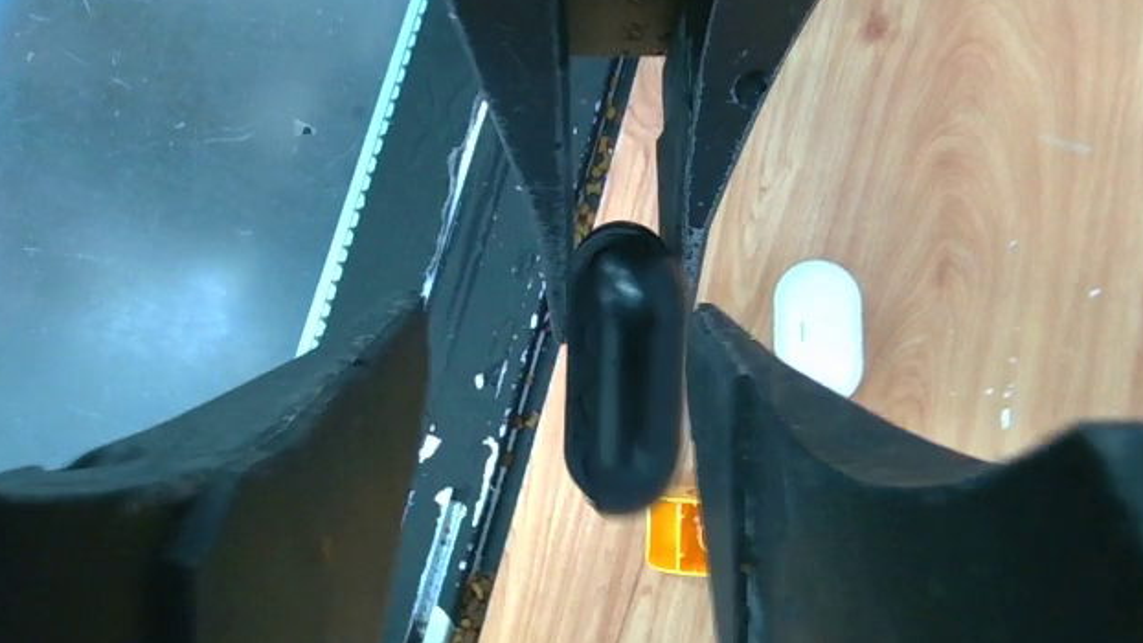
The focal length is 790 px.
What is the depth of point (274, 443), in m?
0.08
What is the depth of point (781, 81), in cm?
40.5
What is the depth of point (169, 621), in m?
0.06
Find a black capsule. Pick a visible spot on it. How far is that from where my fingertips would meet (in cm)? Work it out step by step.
Where the fingertips would meet: at (553, 315), depth ≈ 14.9 cm
Black capsule: at (629, 302), depth ≈ 17.1 cm
Ahead = object depth - fingertip depth = 17.1 - 14.9 = 2.2 cm
Right of the fingertips ≈ 1.5 cm
Down from the fingertips ≈ 0.0 cm
Total distance = √(ahead² + right² + down²) = √(2.2² + 1.5² + 0.0²) = 2.7 cm
